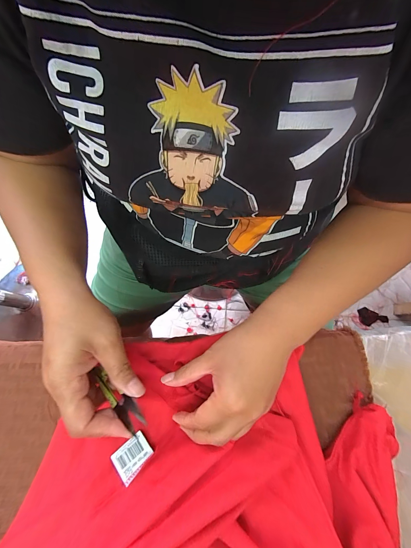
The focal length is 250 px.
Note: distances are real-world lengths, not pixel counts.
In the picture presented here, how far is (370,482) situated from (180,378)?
0.672 feet

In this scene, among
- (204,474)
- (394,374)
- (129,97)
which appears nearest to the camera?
(129,97)

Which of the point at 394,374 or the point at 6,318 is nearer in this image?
the point at 394,374

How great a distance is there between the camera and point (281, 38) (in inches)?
5.28

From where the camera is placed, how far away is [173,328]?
37.76 inches

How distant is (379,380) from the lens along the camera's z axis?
0.911ft

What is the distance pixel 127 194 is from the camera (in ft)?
0.731

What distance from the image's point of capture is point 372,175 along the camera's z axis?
20.0cm

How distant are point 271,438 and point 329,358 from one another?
108 millimetres

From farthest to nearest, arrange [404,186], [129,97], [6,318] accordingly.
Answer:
[6,318], [404,186], [129,97]

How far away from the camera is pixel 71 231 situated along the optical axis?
26.8 centimetres

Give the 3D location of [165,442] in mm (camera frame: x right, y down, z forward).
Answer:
(-40, 166, 242)

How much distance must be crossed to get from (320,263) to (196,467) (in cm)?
22.3

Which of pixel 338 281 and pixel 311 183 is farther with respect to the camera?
pixel 338 281

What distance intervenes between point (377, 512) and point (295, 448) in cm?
9.2

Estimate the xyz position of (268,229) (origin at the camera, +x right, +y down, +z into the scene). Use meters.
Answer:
(0.069, -0.048, 0.265)

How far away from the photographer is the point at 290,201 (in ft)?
0.657

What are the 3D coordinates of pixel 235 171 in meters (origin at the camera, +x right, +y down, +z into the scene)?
(0.022, -0.077, 0.183)

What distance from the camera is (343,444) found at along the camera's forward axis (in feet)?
0.813

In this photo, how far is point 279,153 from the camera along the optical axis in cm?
16.6

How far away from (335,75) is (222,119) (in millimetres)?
66

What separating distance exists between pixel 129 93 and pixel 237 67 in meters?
0.073
